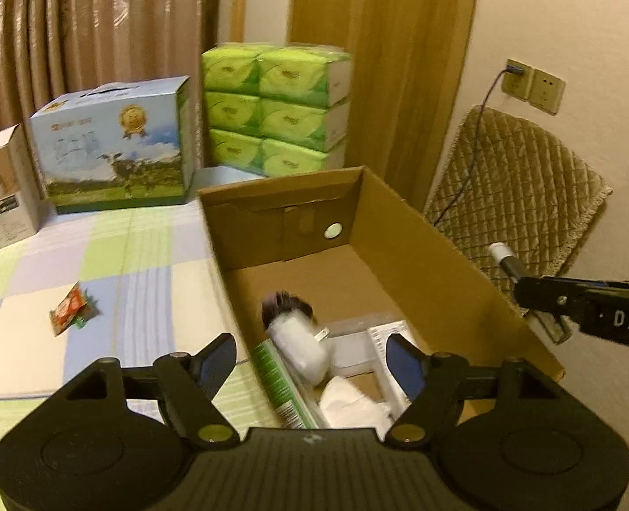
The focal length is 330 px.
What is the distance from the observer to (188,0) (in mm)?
937

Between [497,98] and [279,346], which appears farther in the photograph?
[497,98]

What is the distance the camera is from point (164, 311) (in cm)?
36.6

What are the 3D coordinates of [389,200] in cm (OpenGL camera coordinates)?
(8.8, 6.5, -37.6)

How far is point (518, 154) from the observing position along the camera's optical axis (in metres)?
0.614

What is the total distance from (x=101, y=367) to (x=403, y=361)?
0.104m

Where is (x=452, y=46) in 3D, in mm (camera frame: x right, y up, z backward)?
(355, 542, -671)

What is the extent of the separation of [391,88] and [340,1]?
251 mm

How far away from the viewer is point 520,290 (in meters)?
0.166

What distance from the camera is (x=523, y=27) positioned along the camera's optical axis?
0.518 metres

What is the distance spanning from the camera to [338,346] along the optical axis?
1.108 ft

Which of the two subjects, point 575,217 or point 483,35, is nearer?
point 575,217

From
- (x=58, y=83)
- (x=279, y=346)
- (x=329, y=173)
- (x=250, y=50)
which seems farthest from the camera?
(x=58, y=83)

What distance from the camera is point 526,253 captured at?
0.624 m

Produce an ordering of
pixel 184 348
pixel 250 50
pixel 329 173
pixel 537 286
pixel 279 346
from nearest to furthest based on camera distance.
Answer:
pixel 537 286, pixel 279 346, pixel 184 348, pixel 329 173, pixel 250 50

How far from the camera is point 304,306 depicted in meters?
0.350

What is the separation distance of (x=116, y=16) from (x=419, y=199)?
51.76 inches

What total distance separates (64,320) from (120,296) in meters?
0.086

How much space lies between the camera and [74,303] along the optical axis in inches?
12.55

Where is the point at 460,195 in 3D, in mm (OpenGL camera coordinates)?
(375, 156, -782)

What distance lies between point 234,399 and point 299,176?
25.3 centimetres

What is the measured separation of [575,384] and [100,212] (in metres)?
1.126

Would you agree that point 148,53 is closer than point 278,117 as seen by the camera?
No
